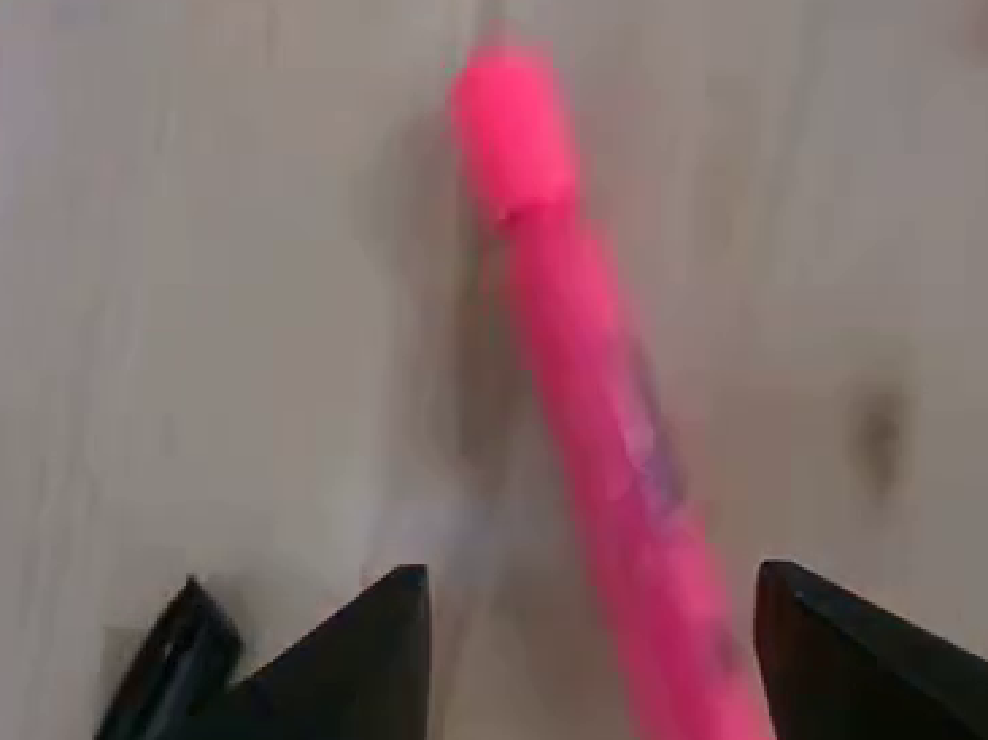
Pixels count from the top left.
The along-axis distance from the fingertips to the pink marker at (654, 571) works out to 1 inch.
